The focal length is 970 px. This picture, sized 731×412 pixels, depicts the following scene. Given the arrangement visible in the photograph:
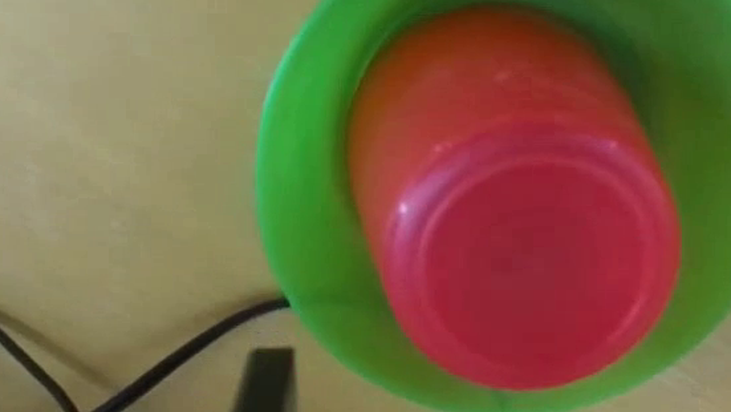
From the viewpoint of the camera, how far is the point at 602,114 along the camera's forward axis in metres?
0.18

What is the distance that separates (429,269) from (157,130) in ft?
0.36

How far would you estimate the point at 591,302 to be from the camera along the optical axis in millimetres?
185

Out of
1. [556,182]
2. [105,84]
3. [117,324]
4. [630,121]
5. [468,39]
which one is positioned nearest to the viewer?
[556,182]

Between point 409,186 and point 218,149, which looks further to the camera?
point 218,149

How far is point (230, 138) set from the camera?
0.26 meters

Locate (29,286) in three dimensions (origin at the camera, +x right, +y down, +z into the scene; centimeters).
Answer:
(-9.5, 2.3, 27.6)

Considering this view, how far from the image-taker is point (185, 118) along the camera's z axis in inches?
10.25

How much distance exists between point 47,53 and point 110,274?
0.205 feet

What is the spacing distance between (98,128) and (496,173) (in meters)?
0.13

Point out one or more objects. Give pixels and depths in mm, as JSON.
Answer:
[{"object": "pink cup", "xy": [518, 214], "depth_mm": 178}]

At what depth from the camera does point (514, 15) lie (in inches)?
9.14

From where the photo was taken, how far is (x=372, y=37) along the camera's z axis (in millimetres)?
225

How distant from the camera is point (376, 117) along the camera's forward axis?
214 mm

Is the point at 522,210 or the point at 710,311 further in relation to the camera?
the point at 710,311

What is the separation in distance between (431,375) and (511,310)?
0.188 feet

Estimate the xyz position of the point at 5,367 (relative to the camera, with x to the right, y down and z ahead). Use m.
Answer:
(-0.106, 0.048, 0.283)

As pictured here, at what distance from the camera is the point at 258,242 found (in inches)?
10.69
